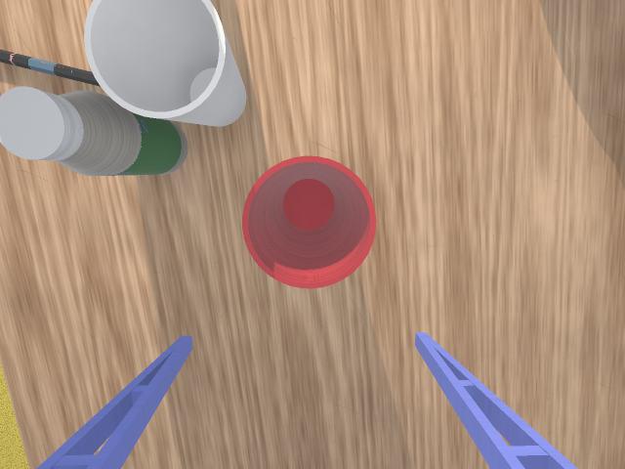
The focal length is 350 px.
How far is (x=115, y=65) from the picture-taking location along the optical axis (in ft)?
0.598

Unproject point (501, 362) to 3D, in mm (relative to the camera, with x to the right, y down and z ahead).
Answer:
(171, 115, 320)

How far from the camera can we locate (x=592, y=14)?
10.65 inches

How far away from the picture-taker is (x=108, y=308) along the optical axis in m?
0.307

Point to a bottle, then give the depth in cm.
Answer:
(88, 134), 16.9 cm

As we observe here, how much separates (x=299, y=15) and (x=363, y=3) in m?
0.049

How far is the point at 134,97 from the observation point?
0.186 m

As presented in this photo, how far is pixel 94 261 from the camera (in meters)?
0.300

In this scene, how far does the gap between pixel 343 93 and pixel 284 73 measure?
4.8 centimetres

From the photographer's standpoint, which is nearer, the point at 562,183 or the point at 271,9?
the point at 271,9

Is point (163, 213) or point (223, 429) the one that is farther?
point (223, 429)

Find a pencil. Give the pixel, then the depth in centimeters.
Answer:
(48, 67), 26.5 centimeters

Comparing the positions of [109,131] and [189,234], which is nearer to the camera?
[109,131]

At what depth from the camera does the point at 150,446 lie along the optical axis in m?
0.331

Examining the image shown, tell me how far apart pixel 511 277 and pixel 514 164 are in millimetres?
96

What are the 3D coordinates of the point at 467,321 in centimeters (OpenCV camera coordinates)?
(13.7, 7.7, 31.3)

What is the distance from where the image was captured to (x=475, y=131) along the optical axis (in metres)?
0.285

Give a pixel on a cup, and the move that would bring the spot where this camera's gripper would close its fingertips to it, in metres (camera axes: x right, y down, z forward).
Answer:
(309,222), offset (0.000, -0.046, 0.173)

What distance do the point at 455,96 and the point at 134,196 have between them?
10.65 inches

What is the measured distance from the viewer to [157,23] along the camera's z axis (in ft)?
0.649
